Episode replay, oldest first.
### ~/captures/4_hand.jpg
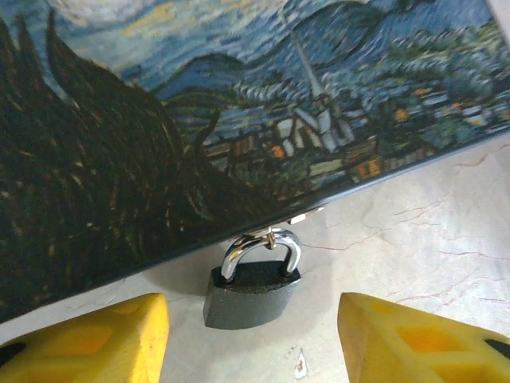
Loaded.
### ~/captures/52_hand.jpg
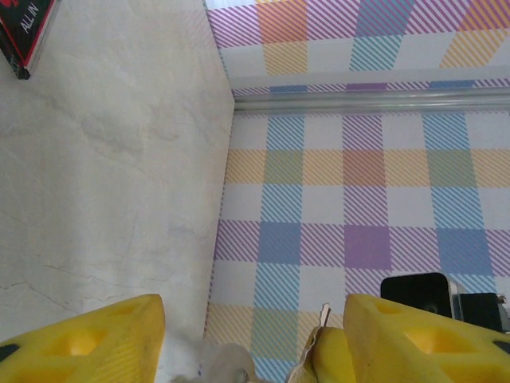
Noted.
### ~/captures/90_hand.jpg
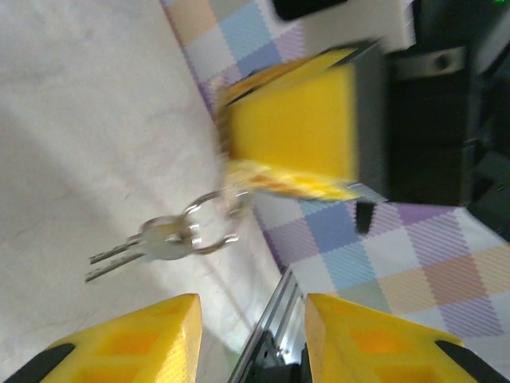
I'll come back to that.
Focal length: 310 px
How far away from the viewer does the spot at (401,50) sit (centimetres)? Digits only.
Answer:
13.7
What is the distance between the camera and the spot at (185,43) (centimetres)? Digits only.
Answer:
67.0
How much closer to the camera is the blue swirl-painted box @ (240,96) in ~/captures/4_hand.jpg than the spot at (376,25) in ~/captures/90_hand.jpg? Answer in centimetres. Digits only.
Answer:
7.5
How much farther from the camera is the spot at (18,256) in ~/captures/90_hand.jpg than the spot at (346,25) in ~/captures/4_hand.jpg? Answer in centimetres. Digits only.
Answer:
14.2
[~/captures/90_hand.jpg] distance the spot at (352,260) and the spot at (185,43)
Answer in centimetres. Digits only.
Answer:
58.2
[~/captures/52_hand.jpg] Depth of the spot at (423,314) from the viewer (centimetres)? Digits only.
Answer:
7.6
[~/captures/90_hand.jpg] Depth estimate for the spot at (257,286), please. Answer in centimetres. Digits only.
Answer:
52.3
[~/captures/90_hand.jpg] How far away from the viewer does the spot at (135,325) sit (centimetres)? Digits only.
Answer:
7.1
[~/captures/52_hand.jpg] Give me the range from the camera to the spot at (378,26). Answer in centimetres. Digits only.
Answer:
55.9
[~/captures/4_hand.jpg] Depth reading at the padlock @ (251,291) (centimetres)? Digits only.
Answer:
10.4
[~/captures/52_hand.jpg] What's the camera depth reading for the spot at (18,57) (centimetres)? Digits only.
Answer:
18.2
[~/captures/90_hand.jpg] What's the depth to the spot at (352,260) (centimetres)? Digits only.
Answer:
64.8
